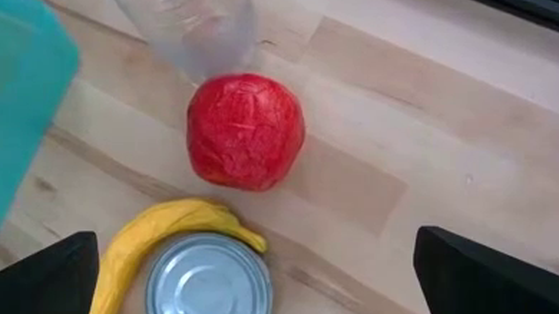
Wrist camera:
<question>From where the fingers are now, what move reaches the silver can? Give all three directions. Reply in plain English.</question>
<answer>Head 22 millimetres left, 122 millimetres down and 172 millimetres forward.</answer>
<question>I need the distance between the fingertips and the red fruit. Reply in plain English.</question>
<answer>It's 174 millimetres.</answer>
<question>How much approach distance remains between the fingertips and the yellow banana? Reply in plain English.</question>
<answer>Roughly 198 millimetres ahead of the tips.</answer>
<question>Figure out whether the yellow banana lies left or right of the hand. Reply in plain English.</question>
<answer>Left, no doubt.</answer>
